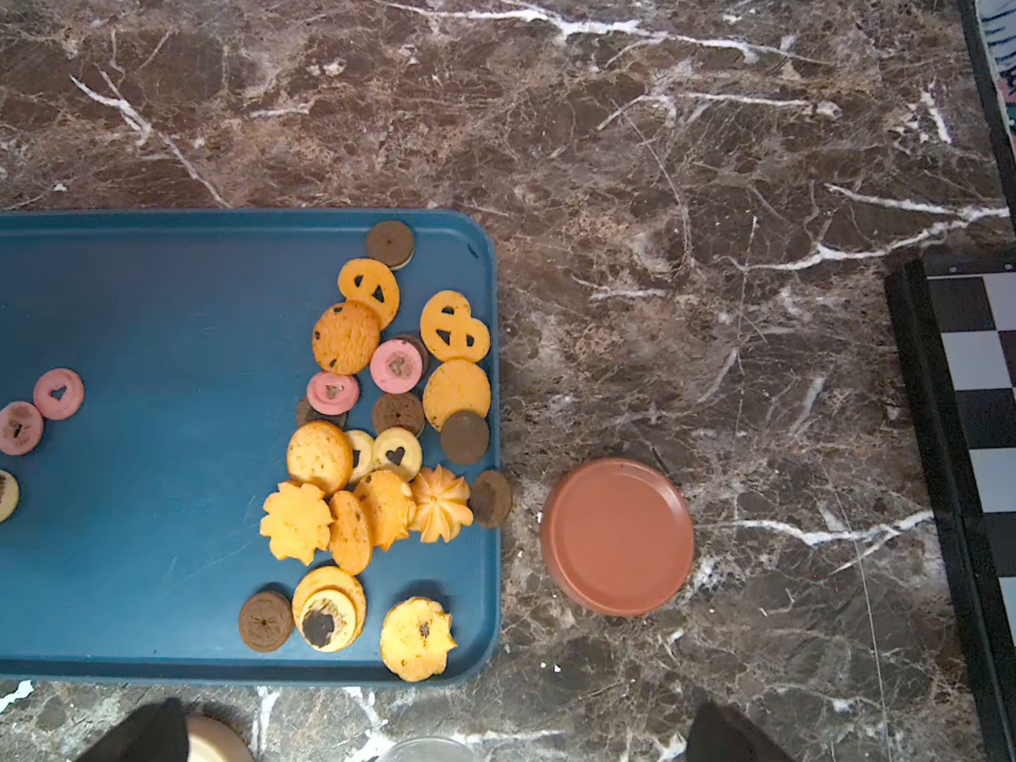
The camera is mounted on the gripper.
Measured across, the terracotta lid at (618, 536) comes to 8.5 centimetres.
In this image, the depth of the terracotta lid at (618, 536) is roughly 29.4 centimetres.
